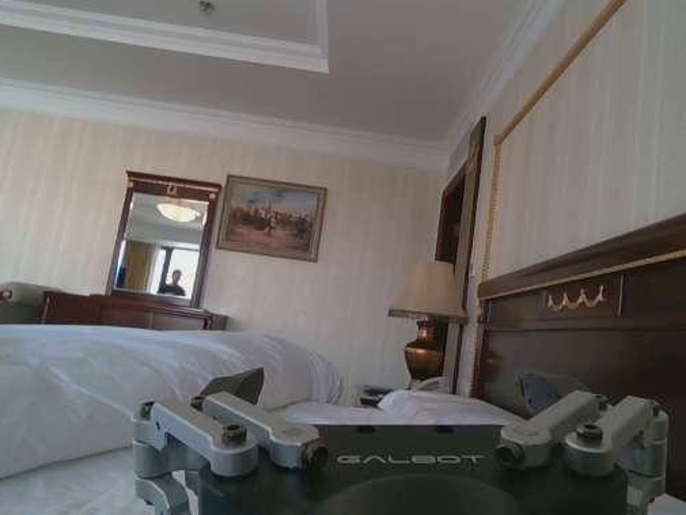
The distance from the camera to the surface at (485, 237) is 272cm.
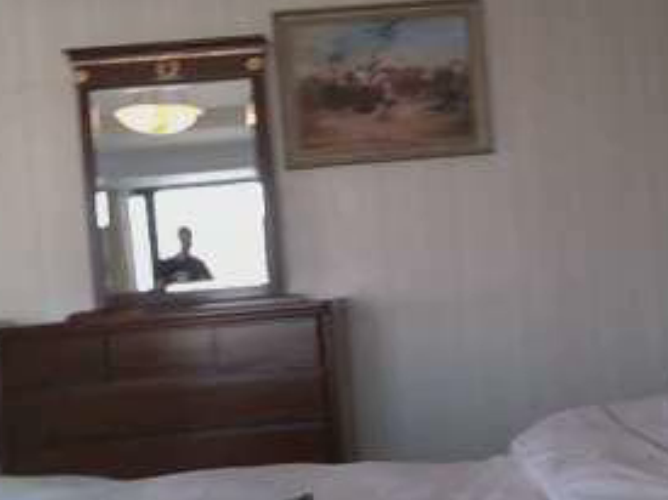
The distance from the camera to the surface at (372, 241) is 373cm.
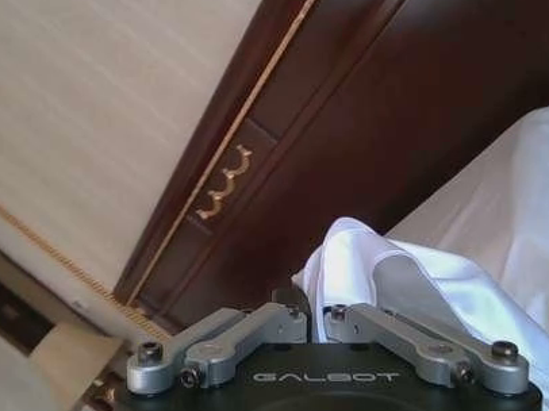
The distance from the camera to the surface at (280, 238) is 152cm.
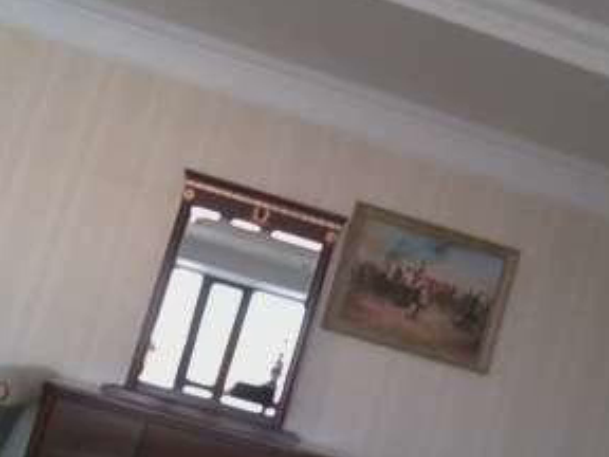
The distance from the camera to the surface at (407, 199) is 387cm.
